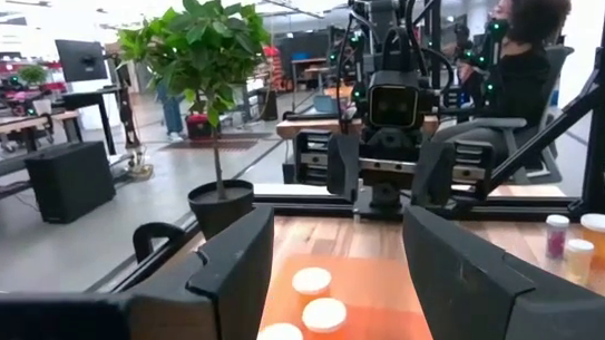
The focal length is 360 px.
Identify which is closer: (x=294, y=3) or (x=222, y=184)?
(x=222, y=184)

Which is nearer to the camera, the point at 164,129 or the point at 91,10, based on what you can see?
the point at 91,10

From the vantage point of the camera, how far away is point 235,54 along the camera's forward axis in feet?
1.833

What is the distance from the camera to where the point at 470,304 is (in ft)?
0.228

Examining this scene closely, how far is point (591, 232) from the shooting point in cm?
49.8

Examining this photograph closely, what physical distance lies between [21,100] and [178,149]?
2036 mm

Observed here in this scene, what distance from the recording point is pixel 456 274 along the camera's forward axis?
0.245ft

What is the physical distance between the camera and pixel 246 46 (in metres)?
0.556

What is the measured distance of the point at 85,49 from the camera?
12.921 feet

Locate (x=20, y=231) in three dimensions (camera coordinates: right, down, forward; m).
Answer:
(-2.399, 0.520, 3.119)

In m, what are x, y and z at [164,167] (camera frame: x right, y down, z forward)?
(-1.759, -0.031, 4.645)

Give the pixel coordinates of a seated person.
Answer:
(521, 64)

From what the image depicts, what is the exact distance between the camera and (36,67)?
363.1 centimetres

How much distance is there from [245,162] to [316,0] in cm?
246.4

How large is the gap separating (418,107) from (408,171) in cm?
7.2

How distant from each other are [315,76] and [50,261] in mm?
3792

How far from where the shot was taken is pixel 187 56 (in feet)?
1.828

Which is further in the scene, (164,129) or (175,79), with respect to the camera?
(164,129)
